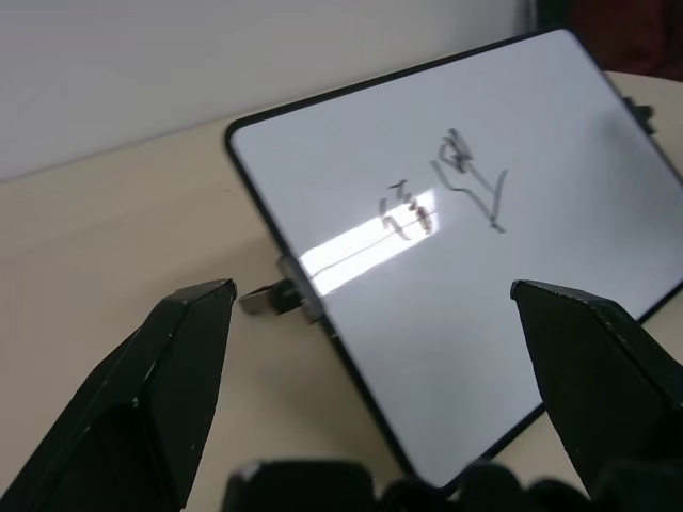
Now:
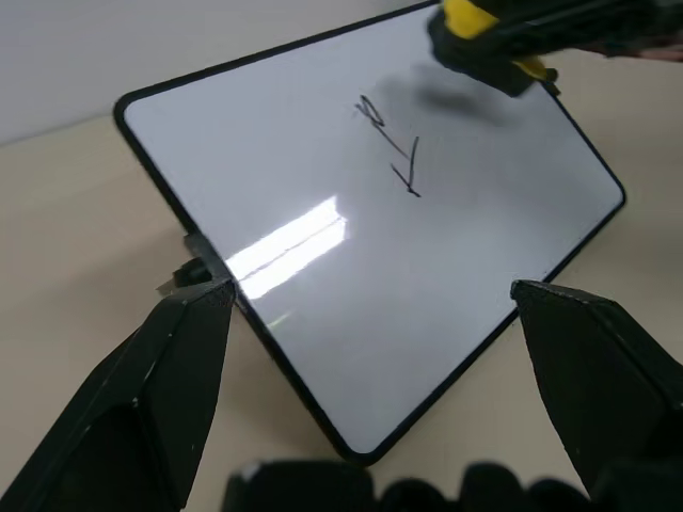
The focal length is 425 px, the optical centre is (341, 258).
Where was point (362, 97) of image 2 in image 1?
[451, 130]
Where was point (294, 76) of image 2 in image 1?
[387, 107]
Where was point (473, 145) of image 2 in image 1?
[559, 182]
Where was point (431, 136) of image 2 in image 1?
[517, 171]
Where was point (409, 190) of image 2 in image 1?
[492, 224]
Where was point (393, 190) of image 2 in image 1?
[474, 222]
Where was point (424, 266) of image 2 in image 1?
[503, 302]
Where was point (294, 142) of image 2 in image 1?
[384, 171]
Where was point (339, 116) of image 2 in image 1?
[429, 148]
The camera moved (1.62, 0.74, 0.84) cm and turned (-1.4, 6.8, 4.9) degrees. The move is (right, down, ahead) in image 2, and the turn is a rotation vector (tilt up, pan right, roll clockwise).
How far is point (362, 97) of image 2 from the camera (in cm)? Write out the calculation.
Same point in image 1: (451, 130)
Lens distortion: small
Without the rotation = (451, 130) rotated by (1.4, -6.8, -4.9) degrees = (388, 115)
Shift in x = 388 − 362 = 26 px
Pixels from centre = 388 − 341 = 47 px
Depth = (focal length × move right − pixels from centre × move ahead) / shift = (425 × 1.62 − 47 × 0.84) / 26 = (688.5 − 39.48) / 26 = 649.02 / 26 = 25.0 cm
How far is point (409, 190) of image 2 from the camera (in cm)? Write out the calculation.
Same point in image 1: (492, 224)
Lens distortion: small
Without the rotation = (492, 224) rotated by (1.4, -6.8, -4.9) degrees = (434, 205)
Shift in x = 434 − 409 = 25 px
Pixels from centre = 434 − 341 = 93 px
Depth = (focal length × move right − pixels from centre × move ahead) / shift = (425 × 1.62 − 93 × 0.84) / 25 = (688.5 − 78.12) / 25 = 610.38 / 25 = 24.4 cm
